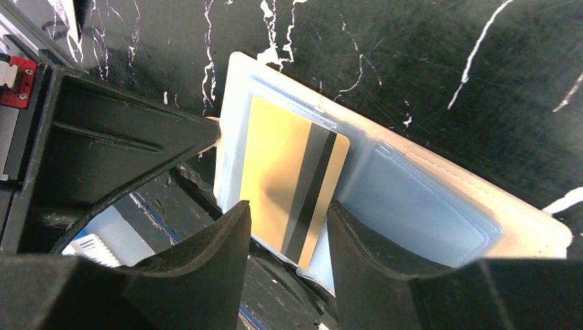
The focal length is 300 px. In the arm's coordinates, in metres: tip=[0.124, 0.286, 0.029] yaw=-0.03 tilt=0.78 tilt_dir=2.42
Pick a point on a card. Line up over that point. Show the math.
Card: at (296, 151)
Where the gripper would land: (299, 198)
Offset right in the picture ≈ -0.002 m
Offset up in the picture ≈ 0.025 m
Picture right, in the arm's axes = (cos(yaw), sin(yaw)) = (cos(-0.03), sin(-0.03)) = (1.000, -0.030)
Picture up, in the arm's axes = (-sin(yaw), cos(yaw)) = (0.030, 1.000)
Move = offset right × picture right + offset up × picture up = -0.002 × (1.000, -0.030) + 0.025 × (0.030, 1.000) = (-0.001, 0.025) m
New position = tip + move = (0.124, 0.286) + (-0.001, 0.025) = (0.123, 0.311) m
Distance to move = √((-0.001)² + 0.025²) = 0.025 m
Lined up already (within 0.02 m)? 0.025 ≥ 0.02, so no
